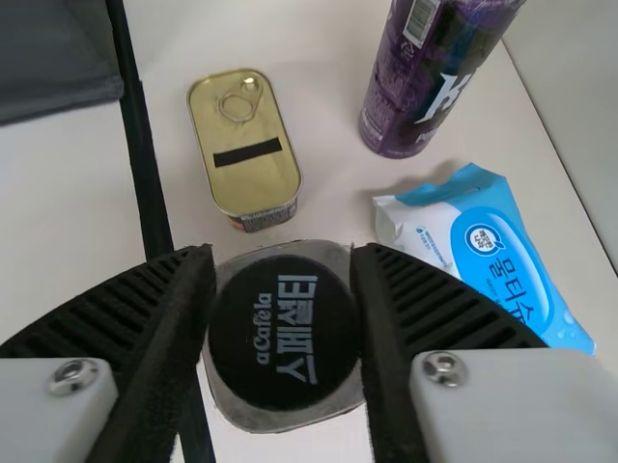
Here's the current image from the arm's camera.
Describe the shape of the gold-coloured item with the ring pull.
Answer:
It is a rectangular shape with rounded corners.
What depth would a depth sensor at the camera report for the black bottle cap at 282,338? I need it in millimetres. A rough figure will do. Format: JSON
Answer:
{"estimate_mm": 90}
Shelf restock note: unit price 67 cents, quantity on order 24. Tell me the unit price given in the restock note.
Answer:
The unit price is 67 cents.
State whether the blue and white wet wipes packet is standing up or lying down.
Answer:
The packet is lying down.
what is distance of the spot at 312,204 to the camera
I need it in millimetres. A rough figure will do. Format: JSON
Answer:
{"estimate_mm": 281}
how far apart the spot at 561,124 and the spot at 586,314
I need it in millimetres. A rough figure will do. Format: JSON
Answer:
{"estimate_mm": 145}
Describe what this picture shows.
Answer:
A gripper with black ribbed fingers is positioned around a dark-topped container with white lettering, with a gold tin, a purple container and a blue and white packet nearby on a pale surface.
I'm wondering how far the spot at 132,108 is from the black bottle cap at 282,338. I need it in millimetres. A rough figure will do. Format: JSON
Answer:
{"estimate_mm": 274}
